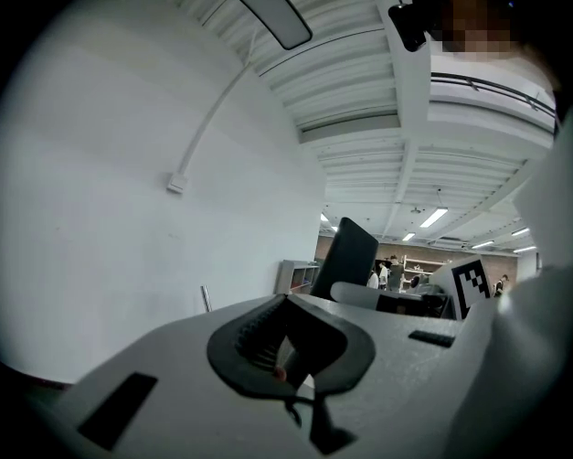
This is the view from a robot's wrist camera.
Q1. How far from the spot at pixel column 400, row 186 is the spot at pixel column 228, row 135? Answer in feet. Just the number.
A1. 8.2

Q2. how far away is the spot at pixel column 317, row 159 from the camera in this shot
Answer in feet. Just the number.
A2. 6.7

Q3. I need the actual distance from the spot at pixel column 308, row 282 to the spot at pixel column 176, row 224, not the on-screen one. Answer in feet. Just the number.
A3. 5.2

Q4. Which of the two, the spot at pixel column 400, row 186 or the spot at pixel column 168, row 253, is further from the camera?
A4. spot at pixel column 400, row 186

Q5. The spot at pixel column 176, row 224 is how far from the camera? Answer in feet. Just the number.
A5. 2.0

Q6. How far is the spot at pixel column 168, row 253 away from the spot at pixel column 317, row 159? Answer in feet. Just the number.
A6. 7.2

